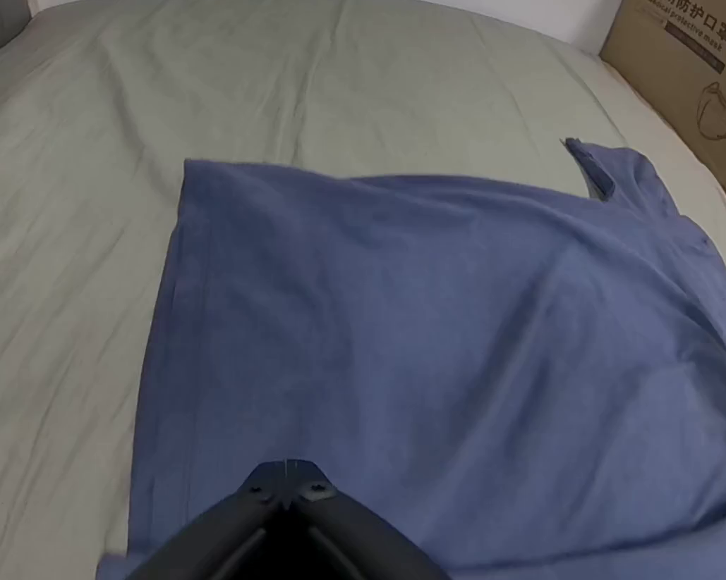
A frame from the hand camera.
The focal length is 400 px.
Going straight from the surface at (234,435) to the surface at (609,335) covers 29.0 cm.
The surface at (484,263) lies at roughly 30.1 cm from the camera.
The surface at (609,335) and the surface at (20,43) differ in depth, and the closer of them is the surface at (609,335).
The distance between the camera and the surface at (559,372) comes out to 26.2 cm.
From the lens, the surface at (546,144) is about 45.3 cm away.
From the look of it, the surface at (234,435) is 19.1 cm from the camera.
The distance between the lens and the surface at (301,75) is 42.8 cm.
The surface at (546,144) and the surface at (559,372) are 31.6 cm apart.
